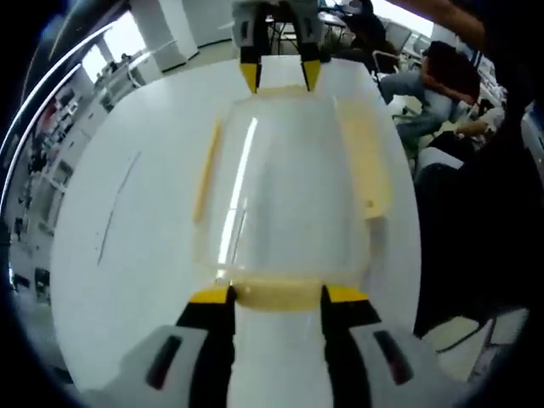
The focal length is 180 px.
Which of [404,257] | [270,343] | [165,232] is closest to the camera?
[270,343]

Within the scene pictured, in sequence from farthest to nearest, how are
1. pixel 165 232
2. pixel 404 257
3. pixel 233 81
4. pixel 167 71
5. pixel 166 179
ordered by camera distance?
pixel 167 71 > pixel 233 81 > pixel 166 179 > pixel 165 232 > pixel 404 257

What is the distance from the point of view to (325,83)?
358 millimetres

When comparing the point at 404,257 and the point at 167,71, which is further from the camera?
the point at 167,71

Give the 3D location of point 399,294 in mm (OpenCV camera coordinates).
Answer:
(162, 119, 170)

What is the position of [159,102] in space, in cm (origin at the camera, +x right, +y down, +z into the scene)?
(-38.5, -33.5, 43.0)

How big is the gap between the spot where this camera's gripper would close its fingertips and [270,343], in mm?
126

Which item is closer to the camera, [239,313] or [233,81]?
[239,313]

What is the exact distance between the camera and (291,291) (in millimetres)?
113

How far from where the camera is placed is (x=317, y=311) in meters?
0.178

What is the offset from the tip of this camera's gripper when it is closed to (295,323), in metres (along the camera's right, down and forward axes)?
(0.026, 0.090, 0.051)

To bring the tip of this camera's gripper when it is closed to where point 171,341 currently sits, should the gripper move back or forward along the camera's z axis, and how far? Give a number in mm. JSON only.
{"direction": "back", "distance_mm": 78}

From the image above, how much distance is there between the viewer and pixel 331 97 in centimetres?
33.0

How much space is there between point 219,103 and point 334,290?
424 mm

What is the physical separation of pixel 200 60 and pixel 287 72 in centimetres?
354.1

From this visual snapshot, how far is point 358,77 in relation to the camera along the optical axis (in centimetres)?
37.1

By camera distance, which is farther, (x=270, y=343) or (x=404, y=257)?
(x=404, y=257)

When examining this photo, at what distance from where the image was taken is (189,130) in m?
0.330

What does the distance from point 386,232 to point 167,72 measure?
442.1 centimetres

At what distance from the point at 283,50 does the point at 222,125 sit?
9.072 feet

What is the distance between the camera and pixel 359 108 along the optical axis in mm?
310

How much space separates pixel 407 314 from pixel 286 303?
191 millimetres

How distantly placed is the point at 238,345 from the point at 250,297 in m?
0.126

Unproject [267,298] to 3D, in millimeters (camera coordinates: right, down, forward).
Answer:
(-6, 67, 114)

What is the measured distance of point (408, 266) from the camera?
0.183 metres

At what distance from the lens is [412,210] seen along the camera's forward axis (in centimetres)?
21.3

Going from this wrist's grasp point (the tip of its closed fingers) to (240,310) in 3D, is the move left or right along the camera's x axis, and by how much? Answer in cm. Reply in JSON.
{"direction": "left", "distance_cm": 4.1}
